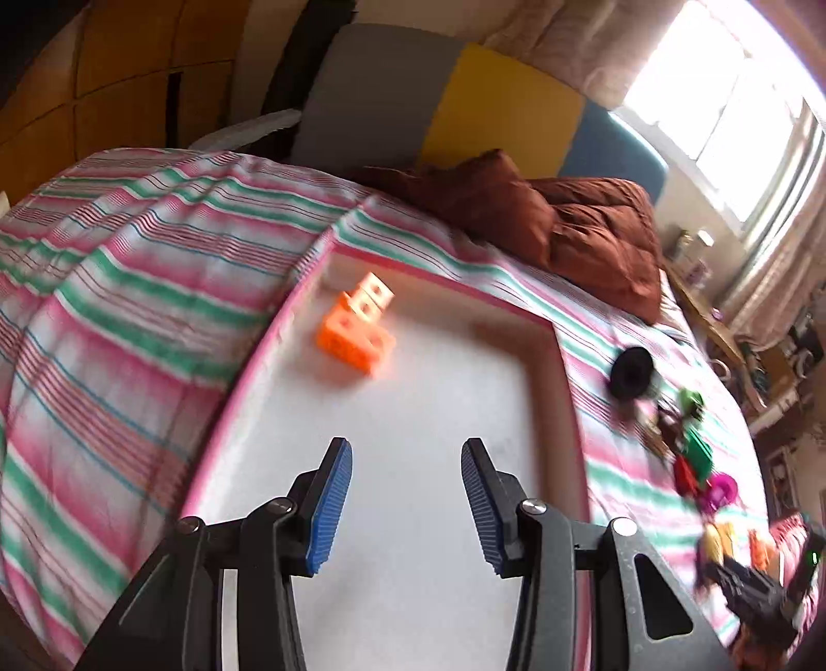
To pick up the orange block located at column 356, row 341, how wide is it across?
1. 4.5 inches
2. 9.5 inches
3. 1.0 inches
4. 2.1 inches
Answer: 3. 1.0 inches
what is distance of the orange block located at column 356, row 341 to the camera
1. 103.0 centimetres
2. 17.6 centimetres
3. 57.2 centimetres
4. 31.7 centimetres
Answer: 2. 17.6 centimetres
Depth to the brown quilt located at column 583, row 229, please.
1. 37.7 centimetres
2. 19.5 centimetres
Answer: 1. 37.7 centimetres
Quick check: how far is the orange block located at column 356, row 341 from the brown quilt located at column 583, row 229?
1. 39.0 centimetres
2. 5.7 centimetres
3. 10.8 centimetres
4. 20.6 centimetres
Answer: 1. 39.0 centimetres
